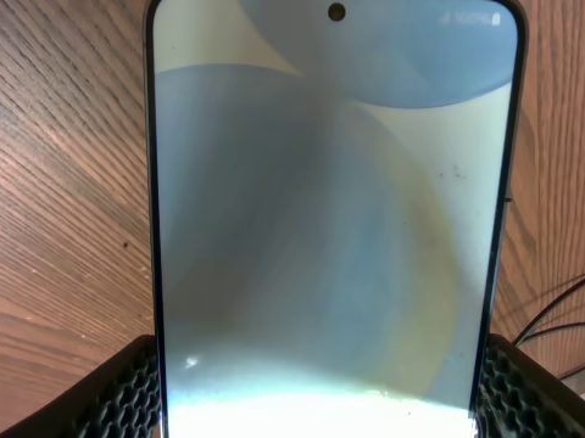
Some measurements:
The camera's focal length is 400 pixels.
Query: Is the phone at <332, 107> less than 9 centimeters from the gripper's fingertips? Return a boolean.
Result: True
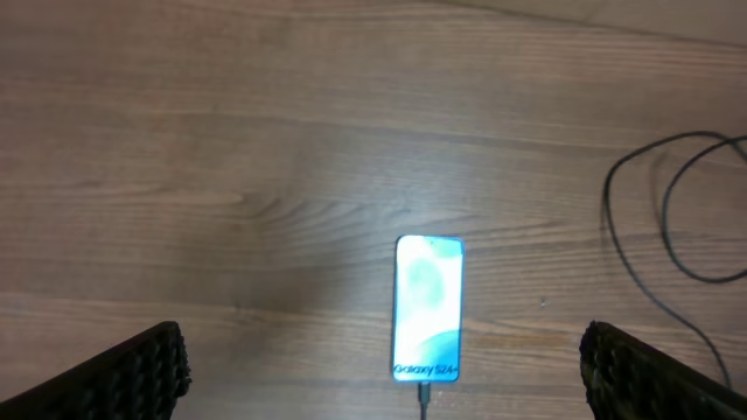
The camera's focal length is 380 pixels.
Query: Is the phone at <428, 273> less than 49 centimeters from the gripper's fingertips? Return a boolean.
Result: True
